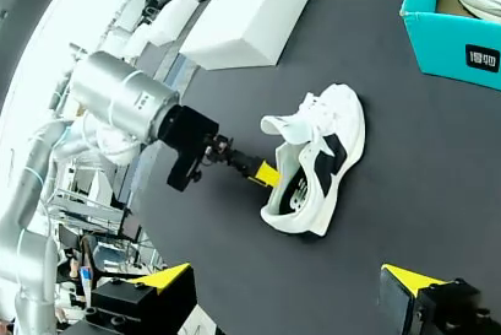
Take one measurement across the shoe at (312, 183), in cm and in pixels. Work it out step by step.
Physical span ≈ 24.2 cm
Endpoints: (312, 96), (312, 232)
Apparent span = 232 - 96 = 136 px
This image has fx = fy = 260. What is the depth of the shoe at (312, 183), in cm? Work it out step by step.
Depth = focal length × physical span / apparent span = 260 × 24.2 / 136 = 46.3 cm
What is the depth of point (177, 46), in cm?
127.1
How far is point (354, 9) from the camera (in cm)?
55.1
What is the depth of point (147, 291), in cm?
7.1
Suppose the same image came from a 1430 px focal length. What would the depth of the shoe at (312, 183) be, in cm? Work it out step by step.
Depth = focal length × physical span / apparent span = 1430 × 24.2 / 136 = 254.5 cm
